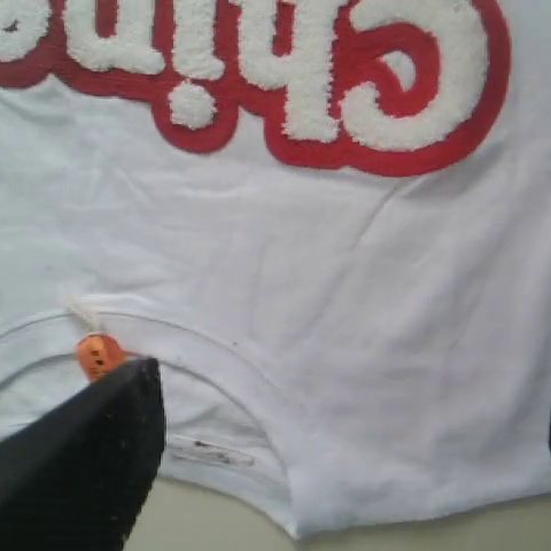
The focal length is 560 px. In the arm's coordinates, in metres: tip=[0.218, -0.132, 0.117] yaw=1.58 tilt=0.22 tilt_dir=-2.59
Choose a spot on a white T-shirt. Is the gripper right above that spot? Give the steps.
White T-shirt: pixel (361, 212)
Going straight down, the gripper lands at: (392, 273)
Gap right in the image ~ -0.014 m
Gap up in the image ~ 0.026 m
Image right, in the arm's axes = (cos(yaw), sin(yaw)) = (cos(1.58), sin(1.58)) = (-0.009, 1.000)
Image up, in the arm's axes = (-sin(yaw), cos(yaw)) = (-1.000, -0.009)
Move = gap right * image right + gap up * image up = -0.014 * (-0.009, 1.000) + 0.026 * (-1.000, -0.009) = (-0.026, -0.014) m
New position = tip + move = (0.218, -0.132) + (-0.026, -0.014) = (0.192, -0.146) m
Distance to move = sqrt((-0.026)**2 + (-0.014)**2) = 0.030 m
Lined up (within 0.02 m)? 0.030 >= 0.02, so no
